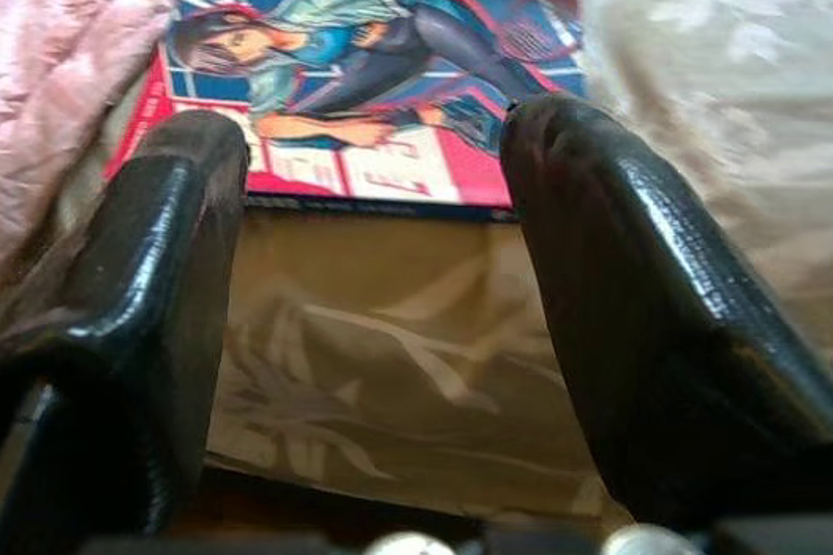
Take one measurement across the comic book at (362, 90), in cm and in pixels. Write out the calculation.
True span ≈ 20.8 cm
Edge pixels: (140, 101), (583, 81)
Span in the image = sqrt((583 - 140)^2 + (101 - 81)^2) = 443 px
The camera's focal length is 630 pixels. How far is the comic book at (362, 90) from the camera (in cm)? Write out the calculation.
Distance from the camera = focal length * true span / span in the image = 630 * 20.8 / 443 = 29.6 cm
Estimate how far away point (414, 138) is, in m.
0.275
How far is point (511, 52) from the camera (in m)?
0.294
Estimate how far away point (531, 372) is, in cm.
25.3
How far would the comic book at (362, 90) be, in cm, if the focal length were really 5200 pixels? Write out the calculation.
Distance from the camera = focal length * true span / span in the image = 5200 * 20.8 / 443 = 244.2 cm
